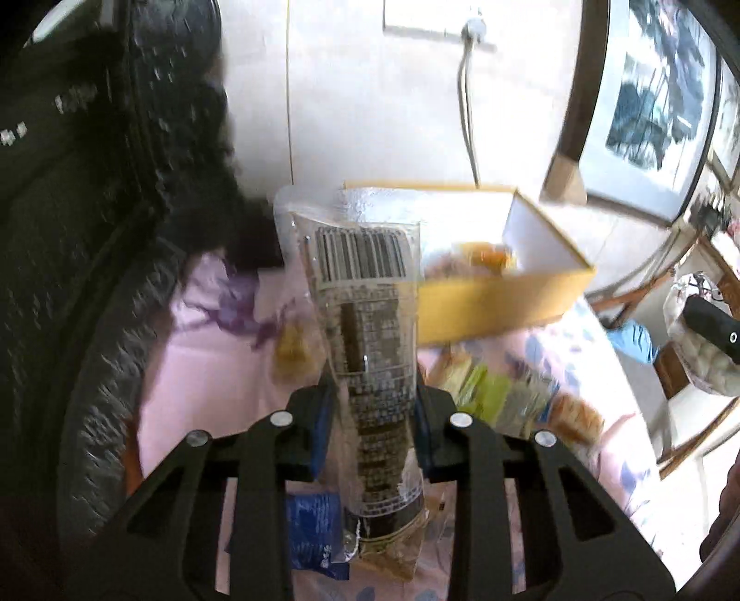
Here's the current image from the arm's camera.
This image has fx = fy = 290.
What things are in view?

Gripper, clear packet, open box, snack packets, tablecloth, framed picture, cable

Given 51cm, is the desk located at <199, 370> nearer the camera than that? (Y/N)

Y

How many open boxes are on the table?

There is one open box on the table.

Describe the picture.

A black gripper holds up a clear plastic packet with a barcode over a cloth-covered table with an open box and small packets on it.

